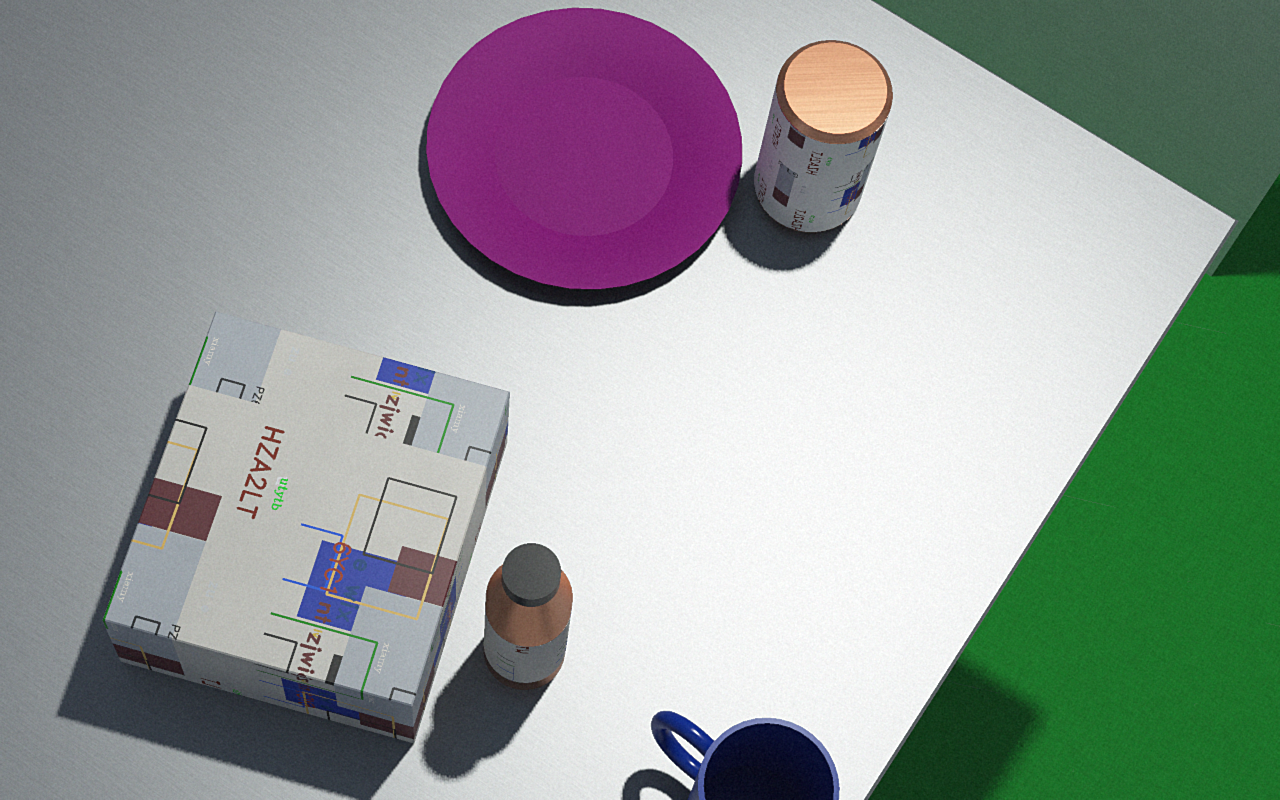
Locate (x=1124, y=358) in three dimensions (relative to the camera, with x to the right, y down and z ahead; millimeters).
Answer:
(288, -25, 1489)

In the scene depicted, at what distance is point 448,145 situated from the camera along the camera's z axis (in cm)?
149.5

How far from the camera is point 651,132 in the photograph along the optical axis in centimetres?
152.0

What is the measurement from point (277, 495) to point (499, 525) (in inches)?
5.66

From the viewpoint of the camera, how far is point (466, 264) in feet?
4.86

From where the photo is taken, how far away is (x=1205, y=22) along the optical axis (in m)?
2.00

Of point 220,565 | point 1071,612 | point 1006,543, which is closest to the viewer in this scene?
point 220,565

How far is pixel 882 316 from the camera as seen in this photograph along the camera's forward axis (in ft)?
4.88

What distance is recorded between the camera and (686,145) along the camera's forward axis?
151.4 cm

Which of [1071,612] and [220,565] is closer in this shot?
[220,565]

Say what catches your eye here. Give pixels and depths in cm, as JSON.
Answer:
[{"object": "plate", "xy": [584, 148], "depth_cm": 151.2}, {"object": "box", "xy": [310, 527], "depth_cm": 133.2}]

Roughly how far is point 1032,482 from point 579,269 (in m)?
0.29

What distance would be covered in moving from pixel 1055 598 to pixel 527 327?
2.776 feet

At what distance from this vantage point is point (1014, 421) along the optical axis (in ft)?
4.82

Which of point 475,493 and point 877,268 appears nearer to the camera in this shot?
point 475,493

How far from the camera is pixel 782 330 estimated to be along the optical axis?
4.858ft

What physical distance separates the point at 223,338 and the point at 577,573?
0.24m

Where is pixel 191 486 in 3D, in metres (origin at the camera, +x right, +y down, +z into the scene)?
(-0.239, 0.046, 1.336)
